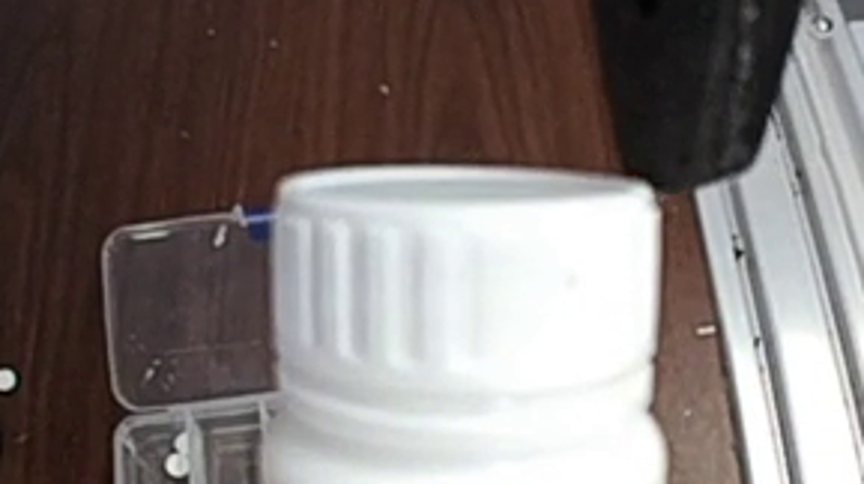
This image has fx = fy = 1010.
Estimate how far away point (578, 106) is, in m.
0.41
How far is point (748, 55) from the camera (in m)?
0.08
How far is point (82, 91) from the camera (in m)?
0.43
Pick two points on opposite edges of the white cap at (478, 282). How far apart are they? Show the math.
Physical size ≈ 2.7 cm
Edges: (273, 282), (656, 282)
Apparent size = 656 - 273 = 383 px
